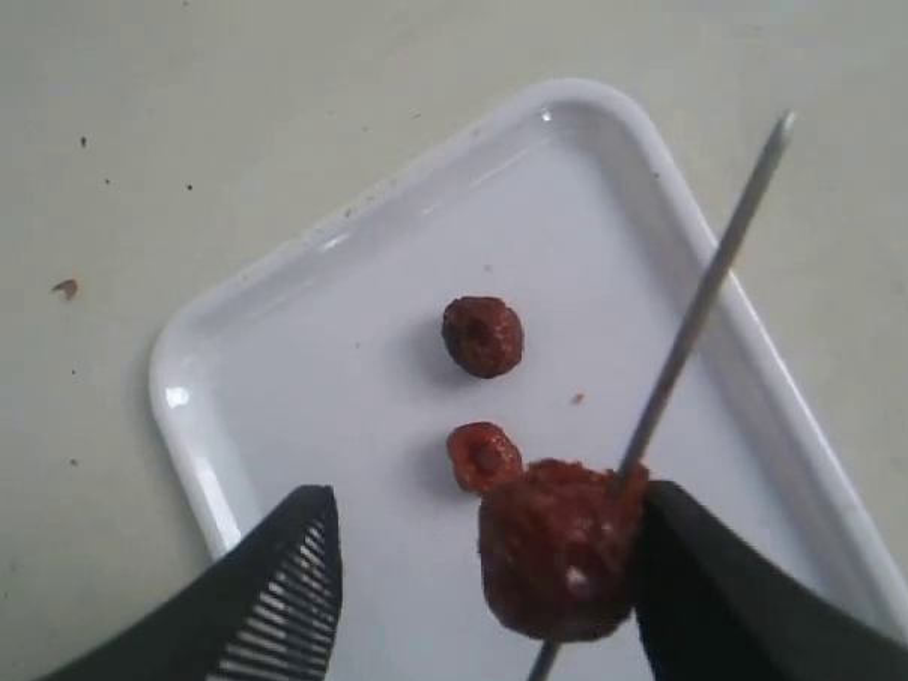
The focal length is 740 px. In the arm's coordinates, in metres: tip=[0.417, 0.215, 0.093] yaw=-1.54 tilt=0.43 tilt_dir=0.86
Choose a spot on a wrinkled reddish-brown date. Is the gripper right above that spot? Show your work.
Wrinkled reddish-brown date: at (556, 537)
Spot straight below the gripper: (488, 539)
Gap right in the image ~ 0.013 m
Gap up in the image ~ 0.007 m
Image right, in the arm's axes = (cos(yaw), sin(yaw)) = (cos(-1.54), sin(-1.54)) = (0.031, -1.000)
Image up, in the arm's axes = (-sin(yaw), cos(yaw)) = (1.000, 0.031)
Move = gap right * image right + gap up * image up = 0.013 * (0.031, -1.000) + 0.007 * (1.000, 0.031) = (0.007, -0.013) m
Goal = tip + move = (0.417, 0.215) + (0.007, -0.013) = (0.424, 0.202) m
Distance to move = sqrt(0.007**2 + (-0.013)**2) = 0.015 m
Lined up (within 0.02 m)? 0.015 < 0.02, so yes
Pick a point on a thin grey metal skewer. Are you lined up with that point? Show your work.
Thin grey metal skewer: at (716, 271)
Spot straight below the gripper: (488, 539)
Gap right in the image ~ 0.033 m
Gap up in the image ~ 0.046 m
Image right, in the arm's axes = (cos(yaw), sin(yaw)) = (cos(-1.54), sin(-1.54)) = (0.031, -1.000)
Image up, in the arm's axes = (-sin(yaw), cos(yaw)) = (1.000, 0.031)
Move = gap right * image right + gap up * image up = 0.033 * (0.031, -1.000) + 0.046 * (1.000, 0.031) = (0.047, -0.032) m
Goal = tip + move = (0.417, 0.215) + (0.047, -0.032) = (0.464, 0.183) m
Distance to move = sqrt(0.047**2 + (-0.032)**2) = 0.057 m
Lined up (within 0.02 m)? 0.057 >= 0.02, so no
